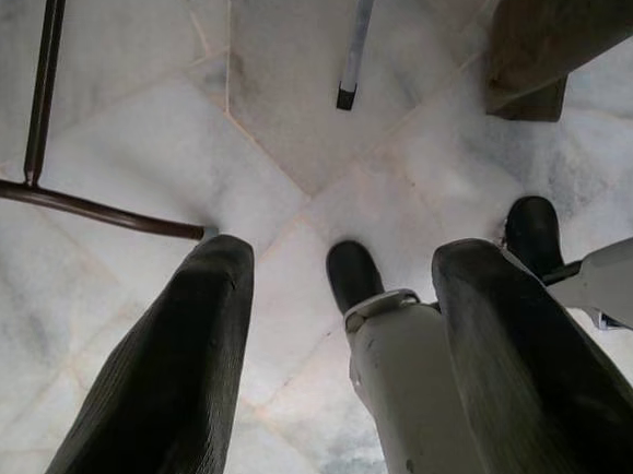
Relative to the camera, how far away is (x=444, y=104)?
637mm

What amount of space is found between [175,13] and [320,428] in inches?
25.45

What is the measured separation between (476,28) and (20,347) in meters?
0.820

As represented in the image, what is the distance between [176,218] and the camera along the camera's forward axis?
654 millimetres

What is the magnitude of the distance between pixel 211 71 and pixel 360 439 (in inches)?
23.32

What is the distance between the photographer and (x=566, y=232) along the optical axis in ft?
2.171

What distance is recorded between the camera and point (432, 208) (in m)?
0.655

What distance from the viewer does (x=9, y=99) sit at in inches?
24.92

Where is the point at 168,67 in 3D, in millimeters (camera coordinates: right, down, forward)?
(-210, -242, 630)

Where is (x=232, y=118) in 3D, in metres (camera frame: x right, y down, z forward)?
(-0.120, -0.170, 0.638)

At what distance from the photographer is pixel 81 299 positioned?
0.669 meters

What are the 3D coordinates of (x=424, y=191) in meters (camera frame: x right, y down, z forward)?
(0.158, -0.066, 0.652)

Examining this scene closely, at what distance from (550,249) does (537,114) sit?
192 millimetres

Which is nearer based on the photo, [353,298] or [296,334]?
[353,298]

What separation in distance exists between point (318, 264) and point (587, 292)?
0.342 meters

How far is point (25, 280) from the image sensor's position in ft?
2.179

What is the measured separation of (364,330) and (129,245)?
17.63 inches

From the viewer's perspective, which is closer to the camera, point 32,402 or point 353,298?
point 353,298

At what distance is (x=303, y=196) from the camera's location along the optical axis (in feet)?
2.135

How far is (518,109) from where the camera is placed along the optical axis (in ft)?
2.059
